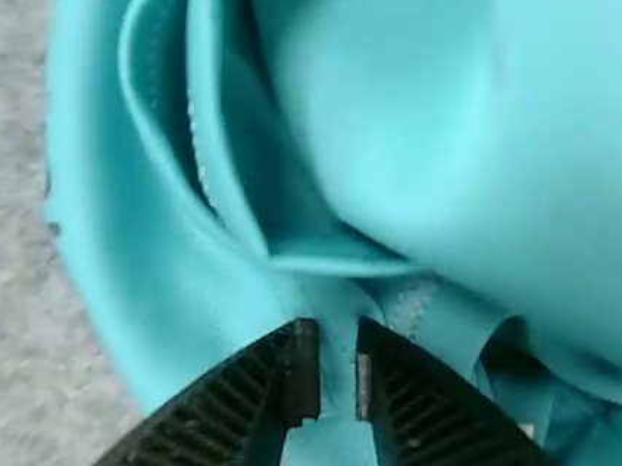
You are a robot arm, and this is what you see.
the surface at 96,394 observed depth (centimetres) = 14.5
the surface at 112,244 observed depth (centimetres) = 12.8
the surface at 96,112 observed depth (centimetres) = 12.4
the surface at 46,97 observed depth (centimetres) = 13.3
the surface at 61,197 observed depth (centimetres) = 13.0
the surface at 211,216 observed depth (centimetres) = 12.7
